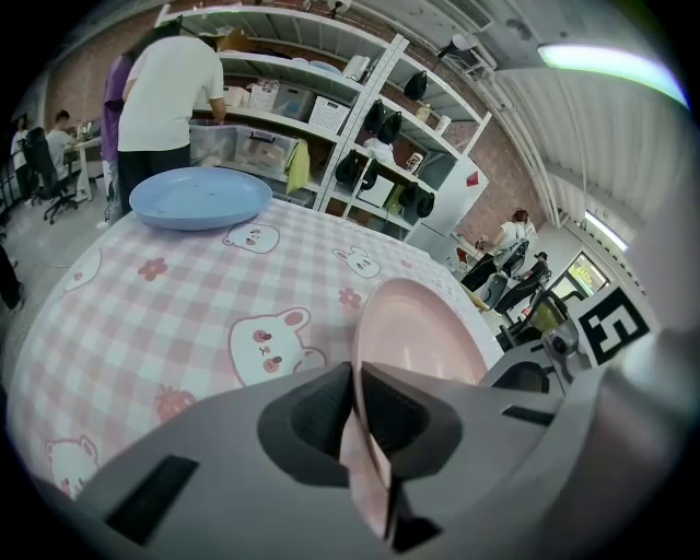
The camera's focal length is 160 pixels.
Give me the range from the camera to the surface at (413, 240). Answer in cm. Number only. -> 177.2
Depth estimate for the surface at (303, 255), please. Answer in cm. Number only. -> 24.3
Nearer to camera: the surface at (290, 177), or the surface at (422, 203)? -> surface at (290, 177)
